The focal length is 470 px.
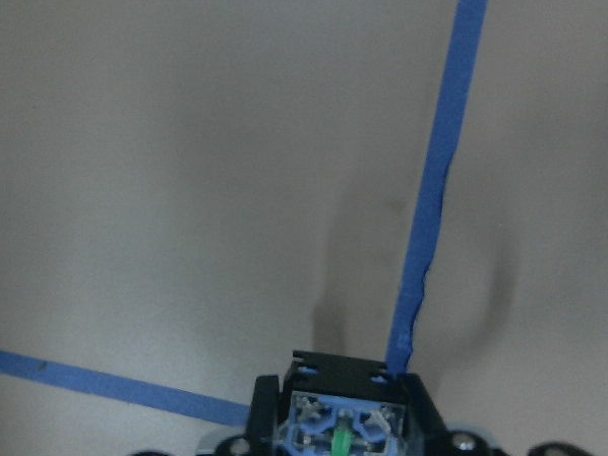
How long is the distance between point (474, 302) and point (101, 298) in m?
0.143

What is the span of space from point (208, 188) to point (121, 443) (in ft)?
0.359

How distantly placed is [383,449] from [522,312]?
0.073m

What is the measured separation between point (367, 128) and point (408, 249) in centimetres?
4.6

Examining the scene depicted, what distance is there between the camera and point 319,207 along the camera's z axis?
0.176 m

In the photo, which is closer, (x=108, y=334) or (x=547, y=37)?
(x=547, y=37)

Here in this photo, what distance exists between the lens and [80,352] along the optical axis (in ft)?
0.621

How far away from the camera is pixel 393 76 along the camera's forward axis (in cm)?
17.0

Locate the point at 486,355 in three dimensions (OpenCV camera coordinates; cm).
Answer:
(6.6, 4.6, 17.1)

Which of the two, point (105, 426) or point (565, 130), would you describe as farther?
point (105, 426)

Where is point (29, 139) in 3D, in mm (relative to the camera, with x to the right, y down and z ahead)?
(-109, -35, 188)

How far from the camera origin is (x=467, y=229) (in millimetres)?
170

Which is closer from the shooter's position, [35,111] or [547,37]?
[547,37]

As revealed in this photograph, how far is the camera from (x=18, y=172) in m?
0.189

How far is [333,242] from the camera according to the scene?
176 millimetres

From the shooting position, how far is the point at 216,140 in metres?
0.179

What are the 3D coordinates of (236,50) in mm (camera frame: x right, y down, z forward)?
(-25, -66, 177)

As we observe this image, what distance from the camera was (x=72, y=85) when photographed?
0.606ft

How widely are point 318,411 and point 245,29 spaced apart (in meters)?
0.135

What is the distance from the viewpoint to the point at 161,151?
0.182 metres

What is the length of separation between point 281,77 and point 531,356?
13.6cm
